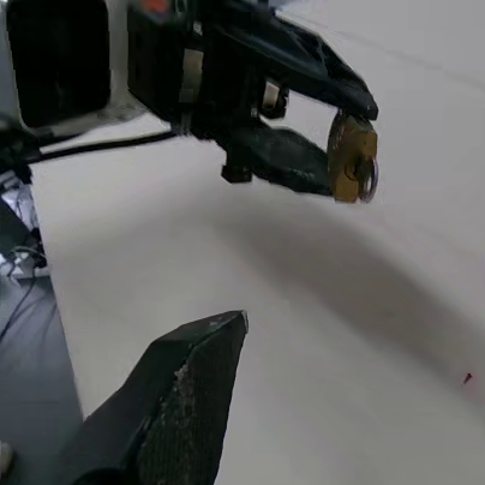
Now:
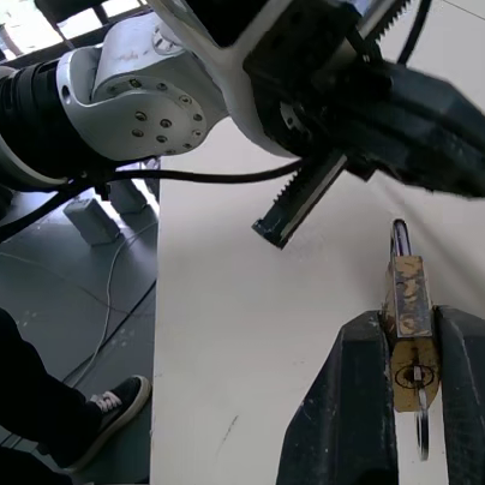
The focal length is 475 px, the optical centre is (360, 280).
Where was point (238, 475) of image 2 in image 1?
hidden
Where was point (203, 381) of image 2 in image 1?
[125, 339]
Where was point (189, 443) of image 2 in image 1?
hidden
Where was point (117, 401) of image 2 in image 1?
out of view
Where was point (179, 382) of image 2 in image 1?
[99, 346]
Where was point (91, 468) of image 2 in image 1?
out of view
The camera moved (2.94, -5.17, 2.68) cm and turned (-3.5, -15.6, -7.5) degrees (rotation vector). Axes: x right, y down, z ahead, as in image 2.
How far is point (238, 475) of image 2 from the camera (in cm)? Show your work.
Match in image 1: hidden, so can't triangulate
Depth by eye ≈ 21.7 cm
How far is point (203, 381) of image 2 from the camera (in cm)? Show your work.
Match in image 1: (125, 339)
Lens distortion: small
Without the rotation = (125, 339) rotated by (3.5, 15.6, 7.5) degrees = (267, 285)
Shift in y = 285 − 381 = -96 px
Pixels from centre = 285 − 280 = 5 px
Depth = (focal length × move down − pixels from centre × move ahead) ÷ shift = (475 × (-5.17) − 5 × 2.68) ÷ (-96) = (-2455.75 − 13.4) ÷ (-96) = -2469.15 ÷ (-96) = 25.7 cm
